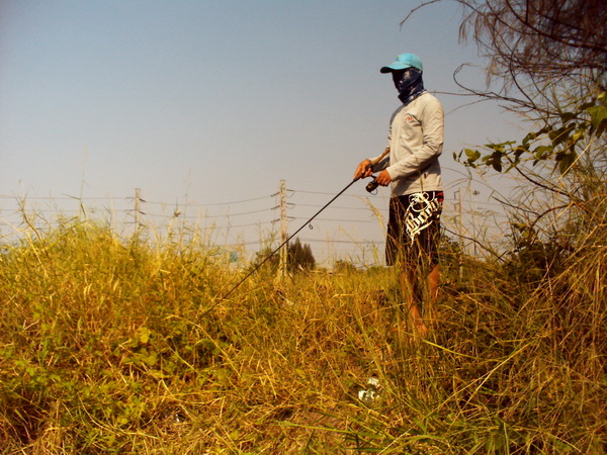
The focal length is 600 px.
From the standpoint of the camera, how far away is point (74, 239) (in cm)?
523

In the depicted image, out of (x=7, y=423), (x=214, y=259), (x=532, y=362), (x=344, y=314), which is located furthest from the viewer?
(x=214, y=259)

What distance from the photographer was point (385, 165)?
4.64 metres

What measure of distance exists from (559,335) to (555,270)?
412mm

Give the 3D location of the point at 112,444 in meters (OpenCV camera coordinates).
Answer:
(-1.05, 1.19, 3.33)

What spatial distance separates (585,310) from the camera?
2.79 meters

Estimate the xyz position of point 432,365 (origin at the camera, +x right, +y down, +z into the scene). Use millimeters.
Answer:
(639, 684, 2994)

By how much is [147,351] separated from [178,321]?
30 cm

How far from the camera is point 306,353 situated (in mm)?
3840

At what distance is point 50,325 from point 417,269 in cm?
233

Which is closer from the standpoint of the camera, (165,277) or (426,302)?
(426,302)

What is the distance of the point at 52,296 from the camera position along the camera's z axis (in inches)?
159

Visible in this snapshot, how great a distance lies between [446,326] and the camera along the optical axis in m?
3.27

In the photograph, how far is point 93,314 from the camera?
13.0 feet

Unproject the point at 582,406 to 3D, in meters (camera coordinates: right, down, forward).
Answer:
(1.13, 0.73, 2.45)

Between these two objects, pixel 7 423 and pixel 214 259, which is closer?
pixel 7 423

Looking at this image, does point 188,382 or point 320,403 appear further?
point 188,382

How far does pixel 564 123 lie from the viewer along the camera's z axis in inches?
116

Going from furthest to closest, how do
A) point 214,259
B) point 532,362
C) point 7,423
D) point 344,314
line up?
point 214,259 → point 344,314 → point 7,423 → point 532,362

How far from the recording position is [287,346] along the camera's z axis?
3.91 meters

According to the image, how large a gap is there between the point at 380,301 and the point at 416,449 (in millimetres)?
1702

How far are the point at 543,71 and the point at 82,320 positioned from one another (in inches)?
127

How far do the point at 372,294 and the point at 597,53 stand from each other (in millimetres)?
2037
